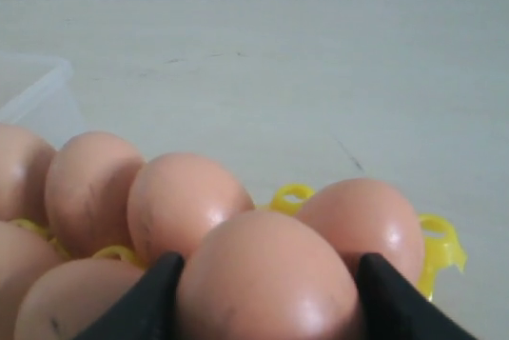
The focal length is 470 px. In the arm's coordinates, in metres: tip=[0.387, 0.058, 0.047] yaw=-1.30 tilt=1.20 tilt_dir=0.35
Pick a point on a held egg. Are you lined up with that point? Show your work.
Held egg: at (267, 335)
Going straight down, the gripper lands at: (273, 285)
Offset right in the picture ~ 0.004 m
Offset up in the picture ~ -0.027 m
Picture right, in the arm's axes = (cos(yaw), sin(yaw)) = (cos(-1.30), sin(-1.30)) = (0.267, -0.964)
Picture up, in the arm's axes = (-sin(yaw), cos(yaw)) = (0.964, 0.267)
Move = offset right * picture right + offset up * picture up = 0.004 * (0.267, -0.964) + (-0.027) * (0.964, 0.267) = (-0.025, -0.011) m
New position = tip + move = (0.387, 0.058) + (-0.025, -0.011) = (0.362, 0.047) m
Distance to move = sqrt((-0.025)**2 + (-0.011)**2) = 0.027 m
Lined up (within 0.02 m)? 0.027 >= 0.02, so no
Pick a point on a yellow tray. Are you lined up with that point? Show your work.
Yellow tray: at (440, 243)
Going straight down, the gripper lands at: (273, 285)
Offset right in the picture ~ 0.050 m
Offset up in the picture ~ 0.026 m
Picture right, in the arm's axes = (cos(yaw), sin(yaw)) = (cos(-1.30), sin(-1.30)) = (0.267, -0.964)
Picture up, in the arm's axes = (-sin(yaw), cos(yaw)) = (0.964, 0.267)
Move = offset right * picture right + offset up * picture up = 0.050 * (0.267, -0.964) + 0.026 * (0.964, 0.267) = (0.038, -0.041) m
New position = tip + move = (0.387, 0.058) + (0.038, -0.041) = (0.425, 0.017) m
Distance to move = sqrt(0.038**2 + (-0.041)**2) = 0.056 m
Lined up (within 0.02 m)? 0.056 >= 0.02, so no
